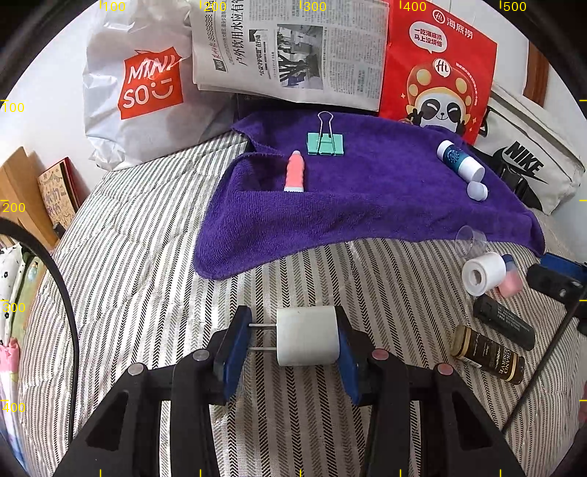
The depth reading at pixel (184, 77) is 17 centimeters.
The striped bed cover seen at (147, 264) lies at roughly 15 centimeters from the camera.
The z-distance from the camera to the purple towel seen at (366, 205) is 14 centimeters.
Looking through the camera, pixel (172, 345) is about 11 centimeters away.
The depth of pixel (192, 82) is 18 centimeters.
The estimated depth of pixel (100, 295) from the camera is 13 centimeters.
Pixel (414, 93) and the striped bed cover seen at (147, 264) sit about 41 centimeters from each other.
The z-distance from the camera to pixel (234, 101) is 27 centimeters.
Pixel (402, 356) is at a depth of 11 centimeters.
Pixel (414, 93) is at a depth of 24 centimeters.
